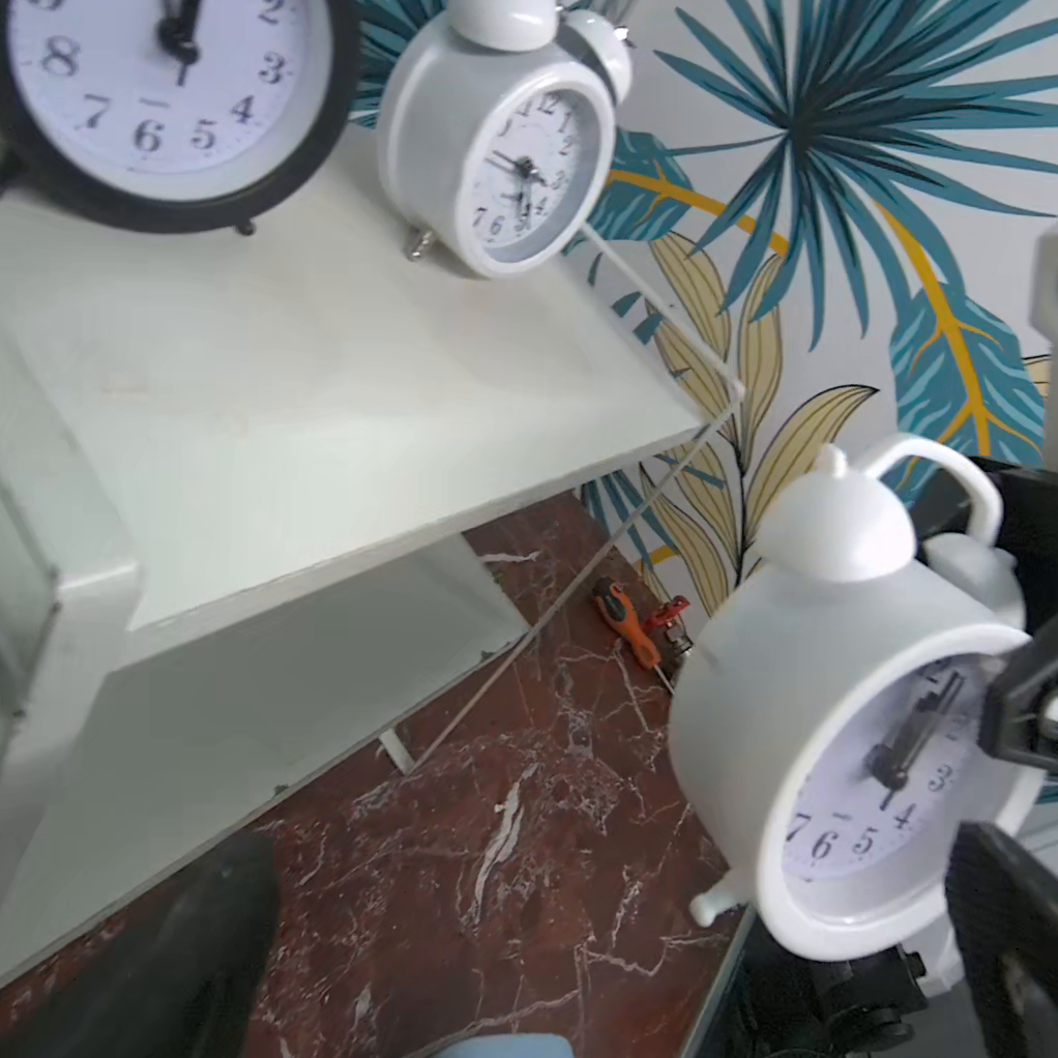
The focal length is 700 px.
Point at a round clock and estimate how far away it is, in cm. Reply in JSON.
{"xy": [872, 664], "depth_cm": 14.0}
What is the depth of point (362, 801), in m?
0.47
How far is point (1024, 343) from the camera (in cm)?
65.2
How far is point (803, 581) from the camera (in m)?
0.16
